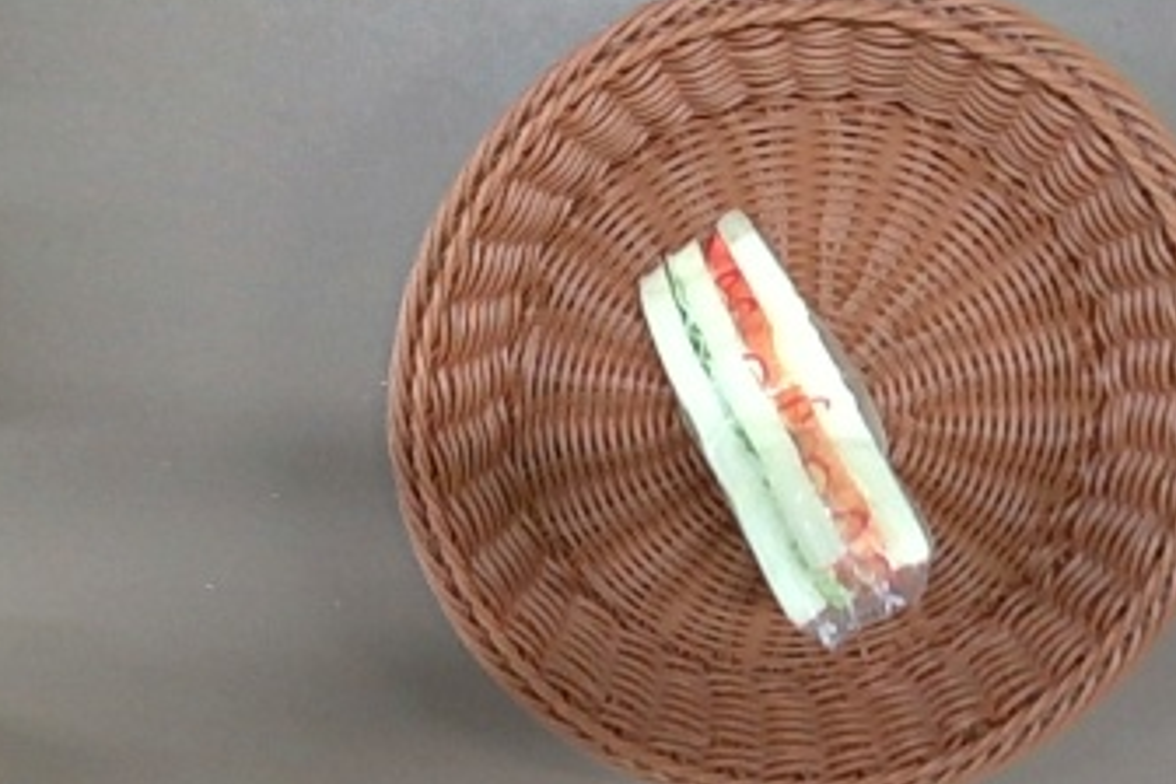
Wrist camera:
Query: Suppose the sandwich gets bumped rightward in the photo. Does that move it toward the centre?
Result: no
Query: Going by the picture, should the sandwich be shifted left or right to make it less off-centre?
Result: left
